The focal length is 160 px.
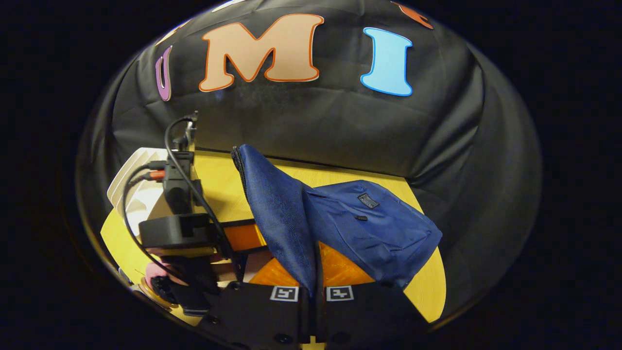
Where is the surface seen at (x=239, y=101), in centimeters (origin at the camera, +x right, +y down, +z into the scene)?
(-23.1, -28.5, 40.1)

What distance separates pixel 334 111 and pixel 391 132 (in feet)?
0.680

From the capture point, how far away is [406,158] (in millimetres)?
507

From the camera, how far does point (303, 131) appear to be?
1.572 feet

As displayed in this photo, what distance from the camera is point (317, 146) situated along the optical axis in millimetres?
514

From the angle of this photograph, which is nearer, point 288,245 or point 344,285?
point 344,285

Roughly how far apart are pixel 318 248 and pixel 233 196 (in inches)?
14.41

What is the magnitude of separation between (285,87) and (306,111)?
0.109 meters

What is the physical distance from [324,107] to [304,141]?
0.147 meters

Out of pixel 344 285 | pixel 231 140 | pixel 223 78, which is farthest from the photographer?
pixel 231 140

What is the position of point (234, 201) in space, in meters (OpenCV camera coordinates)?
(-0.213, 0.070, 0.391)

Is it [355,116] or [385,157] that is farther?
[385,157]

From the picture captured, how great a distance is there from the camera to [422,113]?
380mm

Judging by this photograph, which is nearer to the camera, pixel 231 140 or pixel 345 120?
pixel 345 120

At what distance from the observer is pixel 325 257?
0.361 ft

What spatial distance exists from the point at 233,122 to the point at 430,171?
810 mm

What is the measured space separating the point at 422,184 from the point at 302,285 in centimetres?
72.0

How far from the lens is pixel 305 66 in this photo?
0.334 metres

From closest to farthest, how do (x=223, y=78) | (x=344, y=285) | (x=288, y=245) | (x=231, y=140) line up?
(x=344, y=285) → (x=288, y=245) → (x=223, y=78) → (x=231, y=140)

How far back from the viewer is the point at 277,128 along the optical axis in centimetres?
47.4

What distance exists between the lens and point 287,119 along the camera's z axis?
453 millimetres

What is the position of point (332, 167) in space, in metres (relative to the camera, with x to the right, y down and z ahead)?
(0.079, -0.051, 0.589)

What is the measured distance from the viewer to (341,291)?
0.202ft
